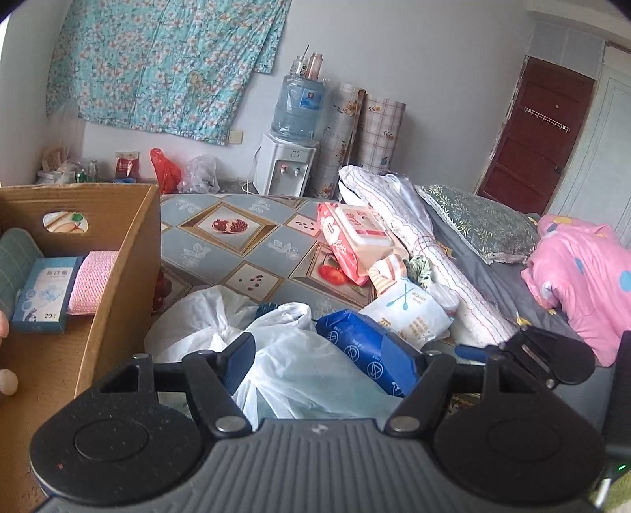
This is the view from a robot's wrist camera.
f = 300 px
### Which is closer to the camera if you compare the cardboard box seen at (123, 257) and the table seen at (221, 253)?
The cardboard box

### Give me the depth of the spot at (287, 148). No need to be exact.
5 feet

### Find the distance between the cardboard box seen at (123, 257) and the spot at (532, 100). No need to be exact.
11 feet

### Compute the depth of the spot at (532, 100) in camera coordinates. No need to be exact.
6 feet

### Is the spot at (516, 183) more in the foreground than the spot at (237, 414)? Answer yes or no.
No

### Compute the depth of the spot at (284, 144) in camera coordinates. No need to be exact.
5 feet

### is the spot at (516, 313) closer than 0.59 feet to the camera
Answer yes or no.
No

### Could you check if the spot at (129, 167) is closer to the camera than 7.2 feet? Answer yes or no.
Yes

